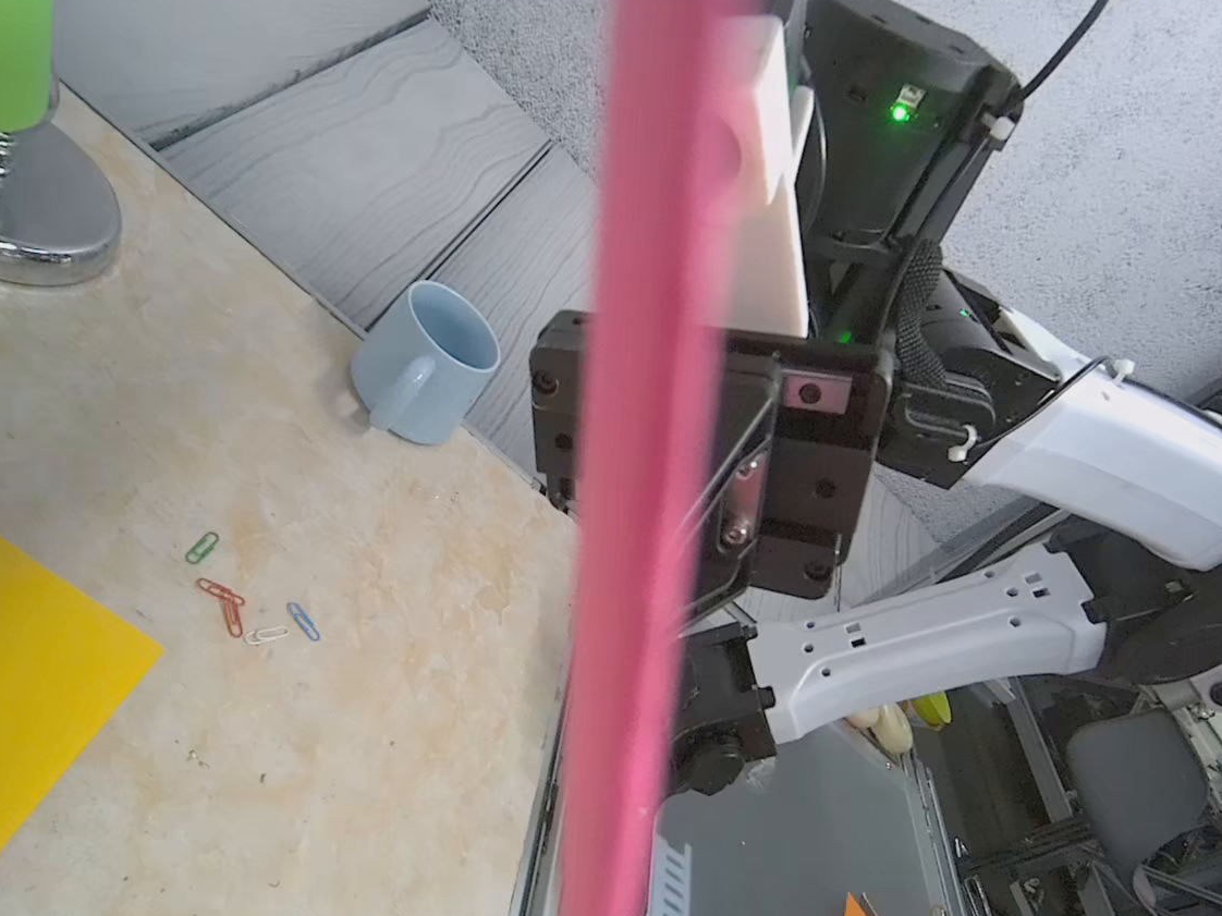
What gripper opening do I need for the pale blue ceramic mug @ (428, 356)? Tell me briefly.
Answer:
It measures about 96 millimeters.
